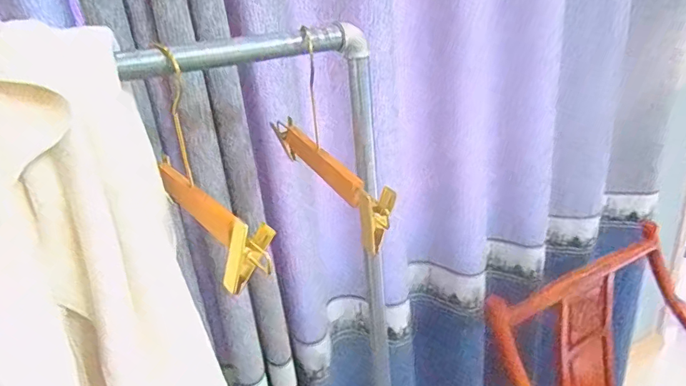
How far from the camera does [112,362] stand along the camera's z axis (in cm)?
37.3

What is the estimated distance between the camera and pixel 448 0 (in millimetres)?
806

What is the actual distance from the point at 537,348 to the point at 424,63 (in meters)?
0.706

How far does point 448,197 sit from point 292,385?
1.640ft

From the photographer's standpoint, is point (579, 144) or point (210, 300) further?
point (579, 144)

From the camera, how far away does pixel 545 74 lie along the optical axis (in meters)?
0.954

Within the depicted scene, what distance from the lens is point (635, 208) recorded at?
4.238 feet

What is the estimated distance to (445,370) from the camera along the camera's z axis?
1.098 meters

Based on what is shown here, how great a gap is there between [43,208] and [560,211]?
3.794ft

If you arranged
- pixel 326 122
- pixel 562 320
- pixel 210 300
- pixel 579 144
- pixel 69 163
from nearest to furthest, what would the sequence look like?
pixel 69 163
pixel 210 300
pixel 326 122
pixel 562 320
pixel 579 144

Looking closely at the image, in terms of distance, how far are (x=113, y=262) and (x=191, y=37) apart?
0.318 metres

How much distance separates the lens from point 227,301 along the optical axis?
709 millimetres

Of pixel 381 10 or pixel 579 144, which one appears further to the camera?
pixel 579 144

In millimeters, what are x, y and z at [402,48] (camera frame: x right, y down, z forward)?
(114, -277, 859)

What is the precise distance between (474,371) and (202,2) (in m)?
0.998

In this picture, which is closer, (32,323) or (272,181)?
(32,323)

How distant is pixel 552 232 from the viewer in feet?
3.905

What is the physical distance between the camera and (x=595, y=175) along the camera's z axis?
3.820ft

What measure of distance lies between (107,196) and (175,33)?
27.9cm

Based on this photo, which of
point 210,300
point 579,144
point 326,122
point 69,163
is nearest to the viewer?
point 69,163

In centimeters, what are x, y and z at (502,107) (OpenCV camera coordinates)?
(35.0, -18.9, 98.8)

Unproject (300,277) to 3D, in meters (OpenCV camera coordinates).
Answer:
(-0.073, 0.146, 0.778)

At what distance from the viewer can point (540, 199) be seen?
1049mm
